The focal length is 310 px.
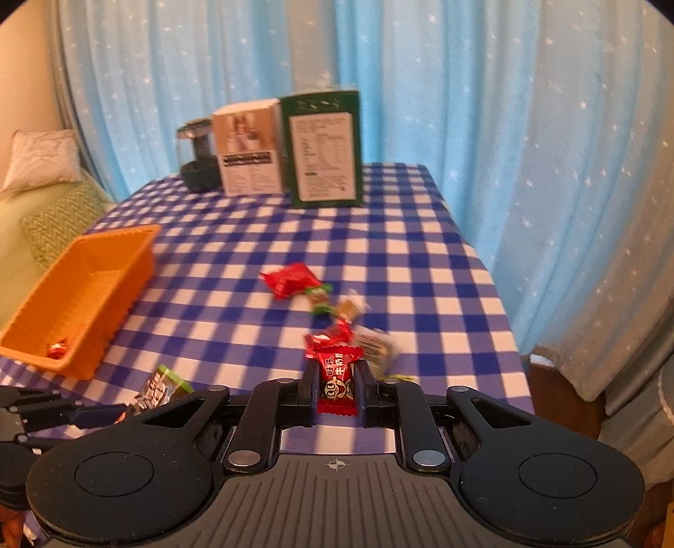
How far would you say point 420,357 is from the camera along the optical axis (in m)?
0.297

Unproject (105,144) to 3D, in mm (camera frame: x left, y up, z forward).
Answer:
(1073, 690, 1069)

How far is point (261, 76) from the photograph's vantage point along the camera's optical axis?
73.5 cm

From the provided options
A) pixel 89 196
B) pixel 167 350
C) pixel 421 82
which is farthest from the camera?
pixel 89 196

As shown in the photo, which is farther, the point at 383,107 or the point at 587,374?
the point at 587,374

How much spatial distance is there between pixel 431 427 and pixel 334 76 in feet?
2.533

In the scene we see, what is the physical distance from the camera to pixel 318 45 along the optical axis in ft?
1.835

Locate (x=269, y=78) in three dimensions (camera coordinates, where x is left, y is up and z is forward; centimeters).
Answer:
(18.9, 62.3, 75.3)

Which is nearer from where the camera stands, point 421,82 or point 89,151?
point 421,82

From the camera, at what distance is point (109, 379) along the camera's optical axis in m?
0.288

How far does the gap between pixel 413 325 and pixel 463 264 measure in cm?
13.4

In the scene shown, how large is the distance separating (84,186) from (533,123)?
1.707m

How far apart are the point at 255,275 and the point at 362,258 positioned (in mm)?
145

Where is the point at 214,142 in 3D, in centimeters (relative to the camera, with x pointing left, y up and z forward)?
(24.4, 30.4, 55.9)

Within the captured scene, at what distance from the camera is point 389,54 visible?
56.1 cm

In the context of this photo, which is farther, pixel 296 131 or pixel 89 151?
pixel 89 151

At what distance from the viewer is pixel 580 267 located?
0.753 metres

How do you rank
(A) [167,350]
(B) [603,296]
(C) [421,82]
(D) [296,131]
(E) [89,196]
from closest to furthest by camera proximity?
(A) [167,350], (D) [296,131], (C) [421,82], (B) [603,296], (E) [89,196]

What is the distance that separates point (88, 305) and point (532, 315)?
3.708ft

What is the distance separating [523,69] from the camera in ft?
1.569

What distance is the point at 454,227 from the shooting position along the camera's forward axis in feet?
1.567

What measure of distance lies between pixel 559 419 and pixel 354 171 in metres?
1.150

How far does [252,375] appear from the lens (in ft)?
0.967
